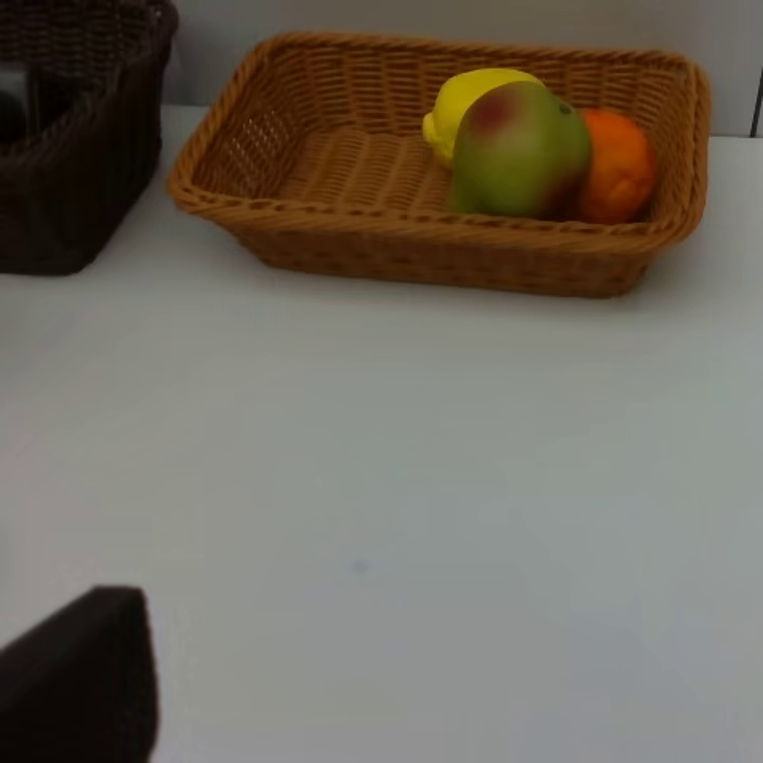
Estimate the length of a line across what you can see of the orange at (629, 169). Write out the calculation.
Actual span ~ 4.2 cm
Edges: (591, 165), (658, 172)
Apparent span = sqrt((658 - 591)**2 + (172 - 165)**2) = 67 px
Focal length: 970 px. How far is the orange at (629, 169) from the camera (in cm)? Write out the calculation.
Distance from the camera = focal length * actual span / apparent span = 970 * 4.2 / 67 = 60.8 cm
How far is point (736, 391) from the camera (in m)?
0.52
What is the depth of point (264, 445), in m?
0.50
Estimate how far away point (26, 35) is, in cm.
66.2
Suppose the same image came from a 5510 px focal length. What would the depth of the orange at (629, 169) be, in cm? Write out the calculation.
Distance from the camera = focal length * actual span / apparent span = 5510 * 4.2 / 67 = 345.4 cm
